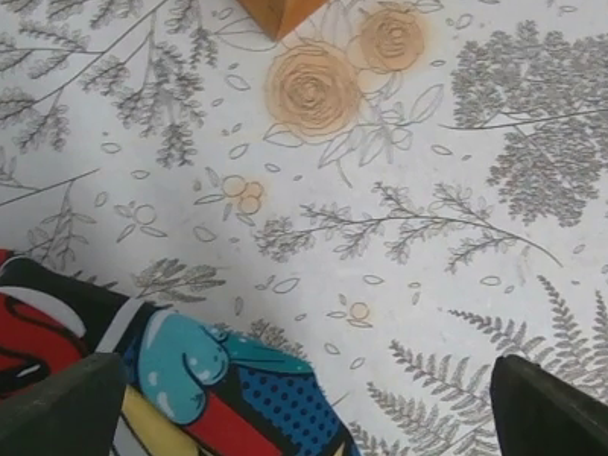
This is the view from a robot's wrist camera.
The depth of the spot at pixel column 91, row 277 is 25.6 centimetres.
Relative to the camera, the spot at pixel column 260, row 443 sits at a depth of 19.4 centimetres.
Relative to the camera, the spot at pixel column 277, row 215 sits at a depth of 26.8 centimetres.
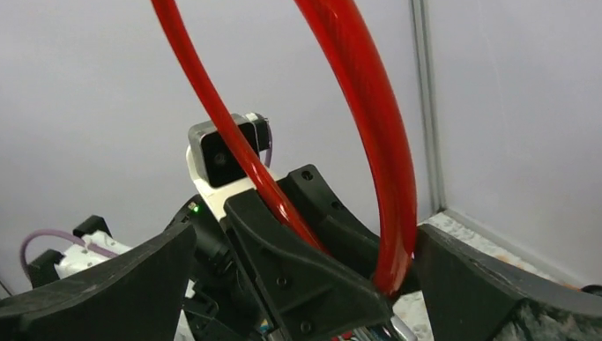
The depth of the spot at pixel column 301, row 307 is 22.1 centimetres.
Relative to the camera, the spot at pixel column 89, row 126 sits at a depth of 70.5 centimetres.
Relative to the camera, the spot at pixel column 130, row 257 sits at a depth of 10.4 centimetres.
